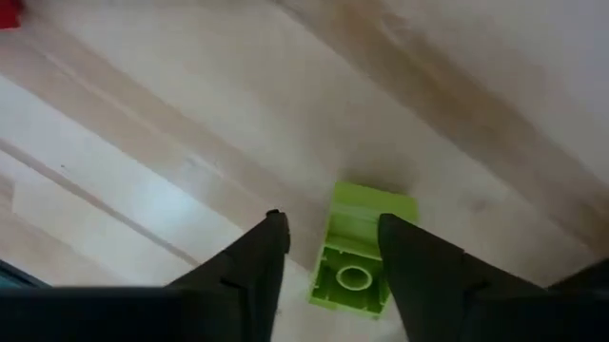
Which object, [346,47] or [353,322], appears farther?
[353,322]

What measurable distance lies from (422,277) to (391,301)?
0.08 m

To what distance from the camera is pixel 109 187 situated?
14.6cm

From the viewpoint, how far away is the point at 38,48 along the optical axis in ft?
0.39

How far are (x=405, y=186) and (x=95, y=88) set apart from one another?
12.7cm

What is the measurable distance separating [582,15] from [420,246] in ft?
0.25

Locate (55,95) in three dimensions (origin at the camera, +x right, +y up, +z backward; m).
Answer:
(-0.102, 0.031, -0.126)

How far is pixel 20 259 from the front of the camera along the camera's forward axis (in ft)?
0.62

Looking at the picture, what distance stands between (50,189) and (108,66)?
8.2cm

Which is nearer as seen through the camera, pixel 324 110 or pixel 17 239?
pixel 324 110

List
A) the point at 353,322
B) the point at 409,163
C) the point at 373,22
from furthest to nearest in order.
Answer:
the point at 353,322
the point at 409,163
the point at 373,22

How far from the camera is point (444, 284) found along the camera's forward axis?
0.215ft

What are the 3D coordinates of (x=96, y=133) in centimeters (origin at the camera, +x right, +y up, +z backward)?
(-8.9, 1.6, -13.2)

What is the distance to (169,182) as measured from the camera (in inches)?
5.45

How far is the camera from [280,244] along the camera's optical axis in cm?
8.9

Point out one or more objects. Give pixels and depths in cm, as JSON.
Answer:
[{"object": "green brick", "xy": [360, 249], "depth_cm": 11.2}, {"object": "worktop", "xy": [152, 142], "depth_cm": 12.9}]

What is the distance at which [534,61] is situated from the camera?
91 millimetres

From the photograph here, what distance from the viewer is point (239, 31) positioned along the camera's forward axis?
101 millimetres
